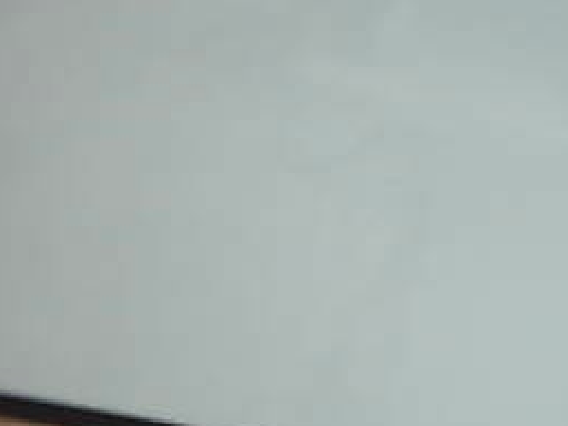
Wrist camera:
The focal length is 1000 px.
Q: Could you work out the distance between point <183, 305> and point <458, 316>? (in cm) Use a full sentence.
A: distance from point <183, 305> to point <458, 316> is roughly 14.6 cm
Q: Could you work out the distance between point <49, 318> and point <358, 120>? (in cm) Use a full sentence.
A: distance from point <49, 318> to point <358, 120> is roughly 19.6 cm
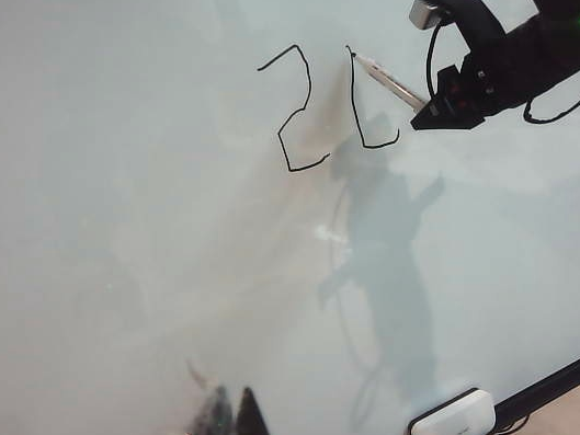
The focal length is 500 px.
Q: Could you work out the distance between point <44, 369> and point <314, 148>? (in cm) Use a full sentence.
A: distance from point <44, 369> to point <314, 148> is roughly 37.7 cm
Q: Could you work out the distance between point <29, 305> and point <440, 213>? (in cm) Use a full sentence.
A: distance from point <29, 305> to point <440, 213> is roughly 49.9 cm
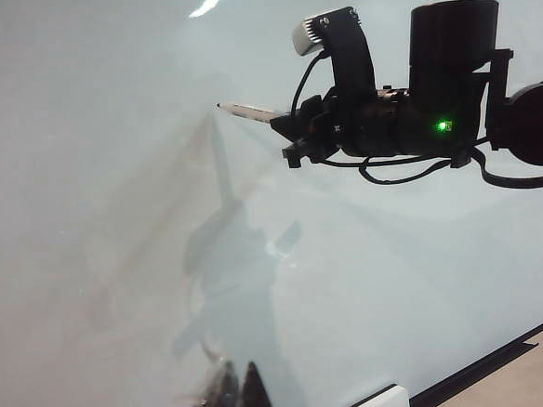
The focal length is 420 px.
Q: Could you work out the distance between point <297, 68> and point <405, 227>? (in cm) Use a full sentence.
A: distance from point <297, 68> to point <405, 227> is roughly 31.9 cm
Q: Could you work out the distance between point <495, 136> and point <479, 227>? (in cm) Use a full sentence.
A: distance from point <495, 136> to point <479, 227> is roughly 52.4 cm
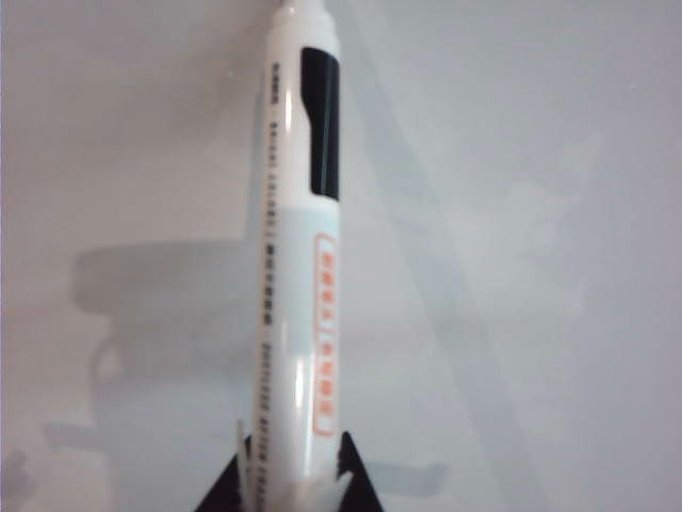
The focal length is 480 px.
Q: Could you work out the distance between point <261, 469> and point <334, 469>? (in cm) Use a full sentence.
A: distance from point <261, 469> to point <334, 469> is roughly 1.2 cm
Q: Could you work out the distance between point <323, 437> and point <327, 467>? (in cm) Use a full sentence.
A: distance from point <323, 437> to point <327, 467> is roughly 0.5 cm
